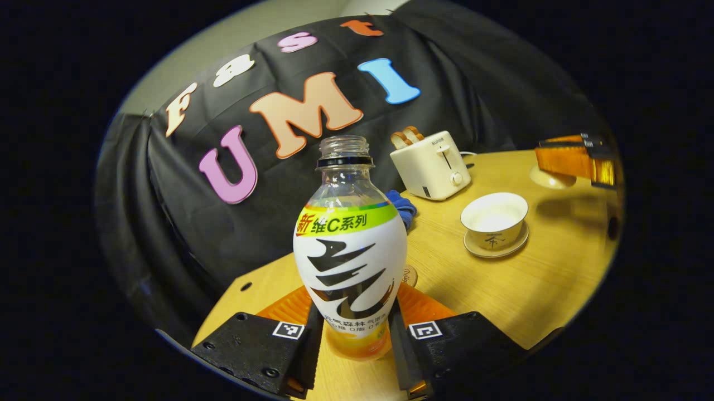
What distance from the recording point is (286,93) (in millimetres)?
589

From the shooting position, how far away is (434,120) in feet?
2.209

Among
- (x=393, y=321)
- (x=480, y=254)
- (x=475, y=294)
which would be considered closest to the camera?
(x=393, y=321)

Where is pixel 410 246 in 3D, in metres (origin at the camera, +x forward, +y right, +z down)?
(0.344, 0.107, 0.097)

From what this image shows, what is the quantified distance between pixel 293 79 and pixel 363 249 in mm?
879

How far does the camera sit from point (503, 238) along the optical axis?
17.1cm

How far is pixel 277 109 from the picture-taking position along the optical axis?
0.601m

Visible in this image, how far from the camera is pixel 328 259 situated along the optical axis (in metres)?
0.073

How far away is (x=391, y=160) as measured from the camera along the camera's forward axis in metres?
0.740

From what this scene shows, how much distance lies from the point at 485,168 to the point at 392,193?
36.7 centimetres

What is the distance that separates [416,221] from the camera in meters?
0.434

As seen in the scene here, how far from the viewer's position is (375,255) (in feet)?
0.245

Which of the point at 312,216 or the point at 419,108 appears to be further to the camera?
the point at 419,108

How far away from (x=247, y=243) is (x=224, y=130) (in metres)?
0.621

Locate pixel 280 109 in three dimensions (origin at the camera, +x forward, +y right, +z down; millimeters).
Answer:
(603, -326, -453)

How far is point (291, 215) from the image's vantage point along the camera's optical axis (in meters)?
0.732

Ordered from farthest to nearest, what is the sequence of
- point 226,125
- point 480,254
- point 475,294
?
point 226,125 > point 480,254 > point 475,294

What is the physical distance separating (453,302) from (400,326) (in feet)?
0.480

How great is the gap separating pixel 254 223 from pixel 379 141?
69.1cm

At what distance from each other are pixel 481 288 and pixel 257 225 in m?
0.830

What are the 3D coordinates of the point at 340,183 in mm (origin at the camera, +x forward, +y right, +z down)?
(91, -9, -12)

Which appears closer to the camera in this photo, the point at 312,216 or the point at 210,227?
the point at 312,216

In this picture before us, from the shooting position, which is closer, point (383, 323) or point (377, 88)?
point (383, 323)
